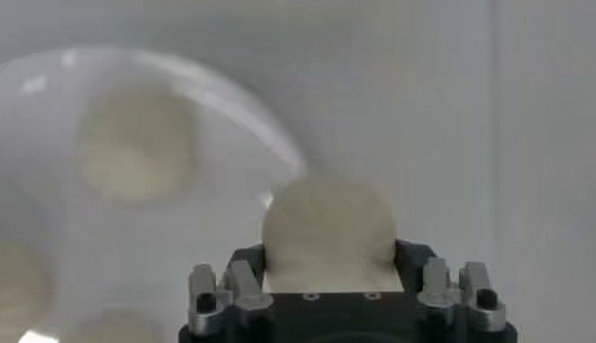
Prompt: How far does the camera sit from point (273,113)?
Response: 35.8cm

Prompt: Depth estimate for point (185,155), please.
Response: 33.0cm

Prompt: Find the depth of point (429,197).
Response: 40.8cm

Prompt: Could you estimate how far point (20,55) is from the camera?
Response: 30.0cm

Prompt: Tell me the distance from the viewpoint to point (189,250).
Response: 33.2cm

Prompt: I need to know if point (56,198) is closer than 60cm to the camera.
Response: yes

